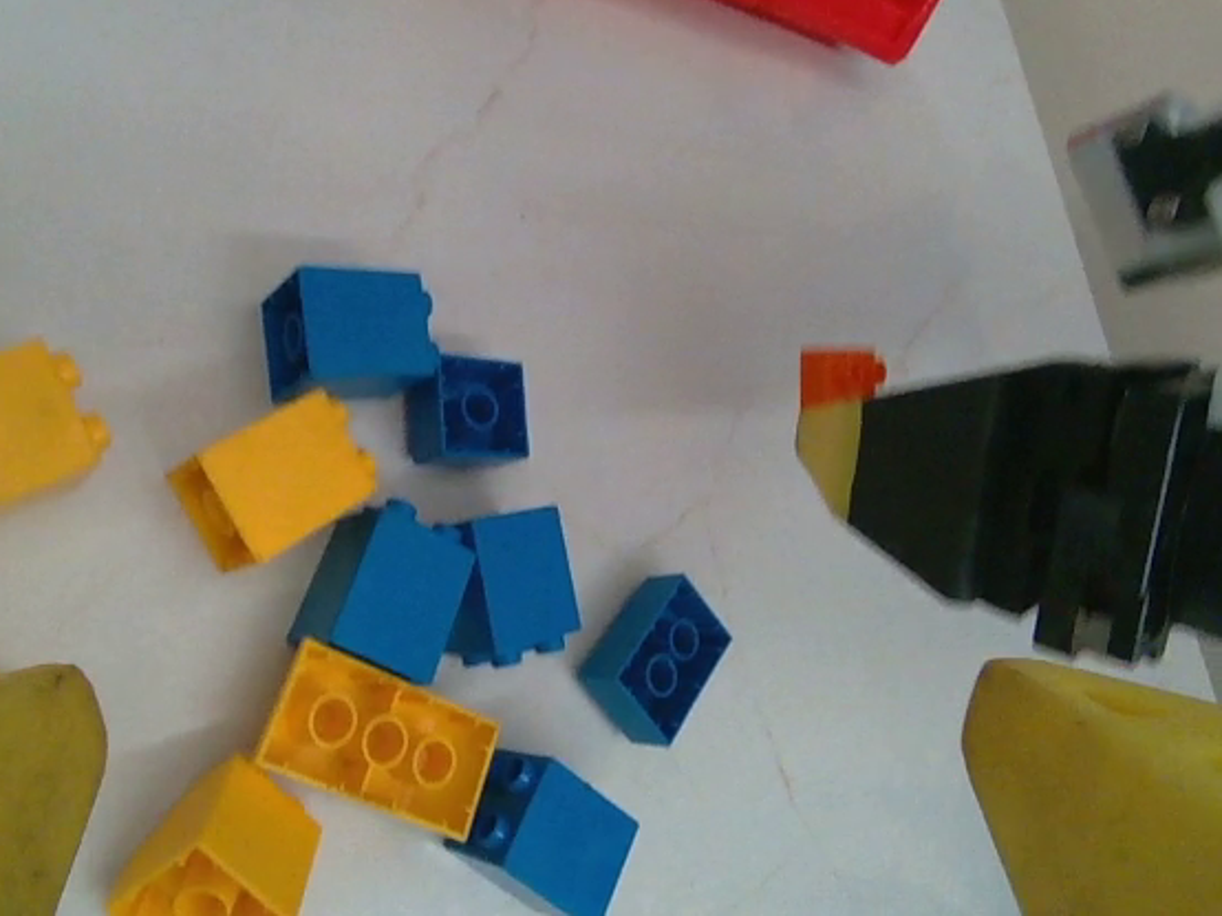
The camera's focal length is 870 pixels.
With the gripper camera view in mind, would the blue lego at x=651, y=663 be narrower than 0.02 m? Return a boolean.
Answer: False
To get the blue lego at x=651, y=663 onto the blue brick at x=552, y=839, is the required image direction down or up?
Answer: down
